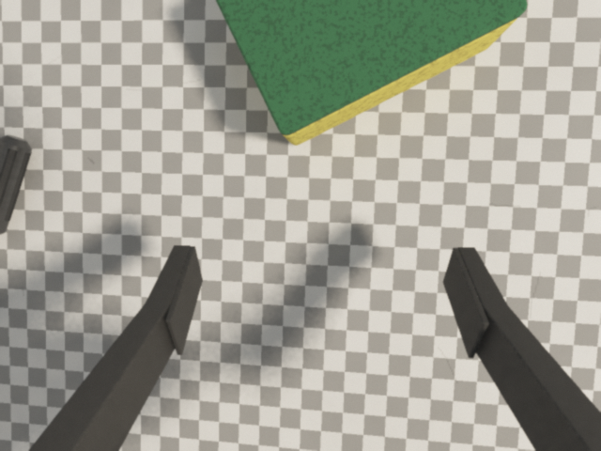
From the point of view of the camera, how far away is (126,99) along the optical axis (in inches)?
7.97

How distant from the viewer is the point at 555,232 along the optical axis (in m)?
0.19

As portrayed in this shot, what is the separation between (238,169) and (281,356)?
0.09m

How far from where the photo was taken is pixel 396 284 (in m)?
0.20

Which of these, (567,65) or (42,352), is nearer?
(567,65)

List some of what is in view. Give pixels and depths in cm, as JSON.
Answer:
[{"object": "sponge", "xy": [354, 51], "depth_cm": 15.1}]

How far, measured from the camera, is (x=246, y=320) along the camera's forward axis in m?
0.20

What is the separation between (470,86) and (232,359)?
6.77 inches

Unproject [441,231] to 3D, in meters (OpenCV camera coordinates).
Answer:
(0.066, 0.003, 0.192)

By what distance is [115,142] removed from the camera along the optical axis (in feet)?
0.67

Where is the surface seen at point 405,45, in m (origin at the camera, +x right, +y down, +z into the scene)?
(0.038, -0.065, 0.150)

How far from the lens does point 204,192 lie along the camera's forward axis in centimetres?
20.2

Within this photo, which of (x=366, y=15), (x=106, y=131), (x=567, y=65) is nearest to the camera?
(x=366, y=15)

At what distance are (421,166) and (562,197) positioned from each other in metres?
0.06

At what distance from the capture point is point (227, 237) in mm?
203

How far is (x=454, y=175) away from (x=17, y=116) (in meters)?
0.22

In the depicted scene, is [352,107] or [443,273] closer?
[352,107]

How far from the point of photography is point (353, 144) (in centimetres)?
19.3
